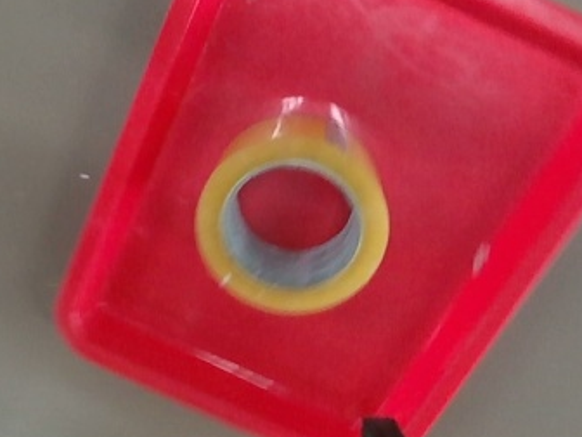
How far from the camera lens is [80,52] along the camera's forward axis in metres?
0.41

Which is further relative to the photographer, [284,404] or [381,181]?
[284,404]

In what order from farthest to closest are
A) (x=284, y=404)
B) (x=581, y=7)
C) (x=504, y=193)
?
(x=284, y=404), (x=504, y=193), (x=581, y=7)

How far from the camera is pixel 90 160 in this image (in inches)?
17.11

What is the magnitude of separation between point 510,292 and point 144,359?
0.801 ft

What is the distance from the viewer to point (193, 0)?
36.4 centimetres

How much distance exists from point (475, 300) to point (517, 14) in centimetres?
17.9

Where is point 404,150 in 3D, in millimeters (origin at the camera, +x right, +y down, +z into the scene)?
(68, -42, 421)

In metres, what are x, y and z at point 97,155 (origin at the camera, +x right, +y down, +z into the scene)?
(-0.128, -0.042, 0.433)

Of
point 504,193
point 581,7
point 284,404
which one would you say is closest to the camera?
point 581,7

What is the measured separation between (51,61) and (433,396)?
13.04 inches

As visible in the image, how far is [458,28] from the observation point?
390 millimetres

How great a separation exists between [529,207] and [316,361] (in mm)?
177

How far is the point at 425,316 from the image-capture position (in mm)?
465

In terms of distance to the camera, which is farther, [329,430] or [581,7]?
[329,430]

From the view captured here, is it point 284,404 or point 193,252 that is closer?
point 193,252

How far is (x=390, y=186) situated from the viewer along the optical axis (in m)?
0.43

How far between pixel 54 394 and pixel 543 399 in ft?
1.17

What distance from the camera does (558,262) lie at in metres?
0.45

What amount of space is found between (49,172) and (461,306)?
0.943ft

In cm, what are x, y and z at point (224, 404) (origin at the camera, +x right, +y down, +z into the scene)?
(-4.8, 13.0, 47.4)

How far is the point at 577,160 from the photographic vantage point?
1.325 feet

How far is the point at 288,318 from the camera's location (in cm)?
47.3
